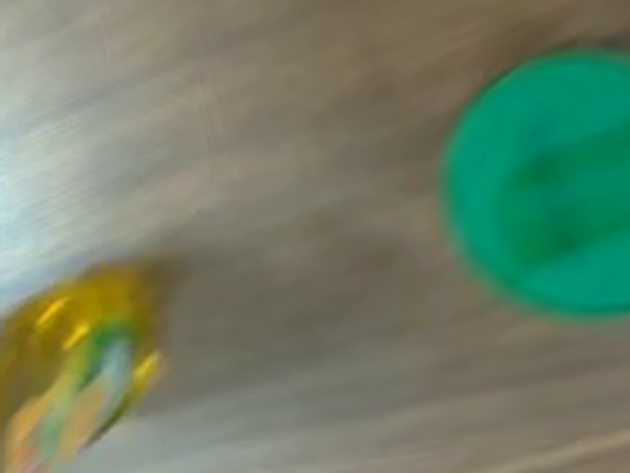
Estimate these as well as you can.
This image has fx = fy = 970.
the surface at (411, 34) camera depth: 324 mm.
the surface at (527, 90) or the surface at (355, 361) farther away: The surface at (355, 361).
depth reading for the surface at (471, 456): 347 mm.
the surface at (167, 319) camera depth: 359 mm.
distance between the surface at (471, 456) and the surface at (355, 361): 49 mm.
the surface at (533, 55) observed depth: 317 mm.
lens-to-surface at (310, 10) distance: 329 mm.
